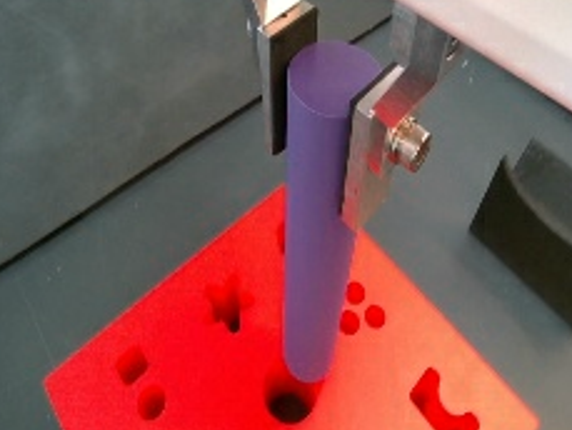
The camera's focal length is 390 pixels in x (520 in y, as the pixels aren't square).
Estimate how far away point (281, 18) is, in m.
0.133
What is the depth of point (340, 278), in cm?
18.4
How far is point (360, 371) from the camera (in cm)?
26.0
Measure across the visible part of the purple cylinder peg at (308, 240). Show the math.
True size ≈ 15.3 cm
Edge pixels: (290, 371), (338, 42)
Size in the image = √((338 - 290)² + (371 - 42)²) = 332 px
